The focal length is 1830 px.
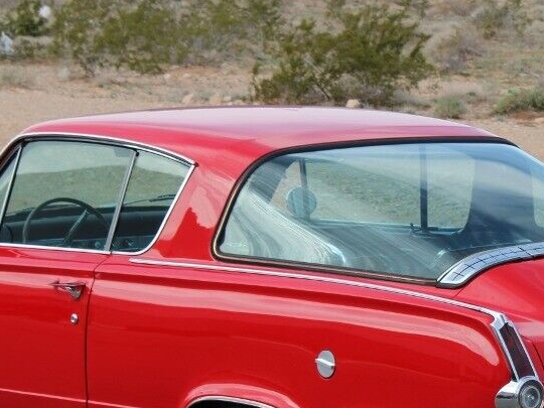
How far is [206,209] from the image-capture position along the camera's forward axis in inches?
245

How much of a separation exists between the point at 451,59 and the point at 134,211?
35790mm

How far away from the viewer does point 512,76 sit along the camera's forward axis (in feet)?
128

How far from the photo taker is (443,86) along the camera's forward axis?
116 feet

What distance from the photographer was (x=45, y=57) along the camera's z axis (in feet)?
136

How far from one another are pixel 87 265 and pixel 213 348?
0.76 meters

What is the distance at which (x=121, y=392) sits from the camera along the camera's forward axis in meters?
6.21

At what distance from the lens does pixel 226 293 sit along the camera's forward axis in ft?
19.5

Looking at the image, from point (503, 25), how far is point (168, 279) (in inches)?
1800

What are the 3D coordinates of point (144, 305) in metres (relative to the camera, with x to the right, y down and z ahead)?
(-0.43, 0.34, 6.15)

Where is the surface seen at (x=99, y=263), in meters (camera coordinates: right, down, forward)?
(-0.61, 0.21, 6.42)

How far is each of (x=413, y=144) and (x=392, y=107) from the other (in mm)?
23610

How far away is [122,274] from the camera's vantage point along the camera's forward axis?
630cm

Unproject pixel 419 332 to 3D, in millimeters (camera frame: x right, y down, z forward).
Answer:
(435, 380, 5373)

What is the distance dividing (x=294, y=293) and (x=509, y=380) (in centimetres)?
85

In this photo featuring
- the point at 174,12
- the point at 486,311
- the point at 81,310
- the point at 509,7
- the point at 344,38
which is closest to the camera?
the point at 486,311

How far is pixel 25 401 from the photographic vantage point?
21.6 feet

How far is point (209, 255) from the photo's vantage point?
6.11 metres

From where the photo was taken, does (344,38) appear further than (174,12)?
No

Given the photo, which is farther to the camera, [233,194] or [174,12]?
[174,12]

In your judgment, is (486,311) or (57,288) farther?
(57,288)

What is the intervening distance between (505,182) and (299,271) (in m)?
0.95

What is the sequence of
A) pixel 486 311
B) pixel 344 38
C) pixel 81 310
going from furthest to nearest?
pixel 344 38 → pixel 81 310 → pixel 486 311
